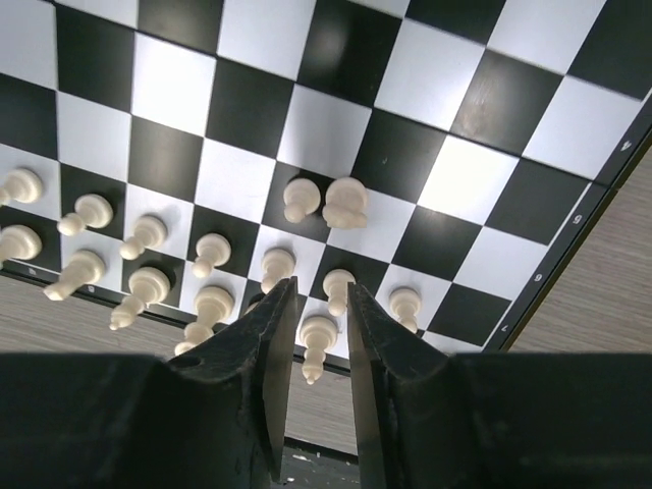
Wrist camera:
In this photo, of the surface at column 617, row 134 and the surface at column 509, row 271, the more distant one is the surface at column 509, row 271.
Of the two, the surface at column 160, row 352 and the surface at column 200, row 174, the one nearest the camera is the surface at column 200, row 174.
The distance between the lens and the board near column 464, row 178 is 16.6 cm.
The image puts the surface at column 573, row 168 at a depth of 16.0 cm.
The camera depth at the surface at column 451, row 201 is 17.1 cm.
From the viewpoint of this photo, the surface at column 605, row 289 is 20.3 cm away.
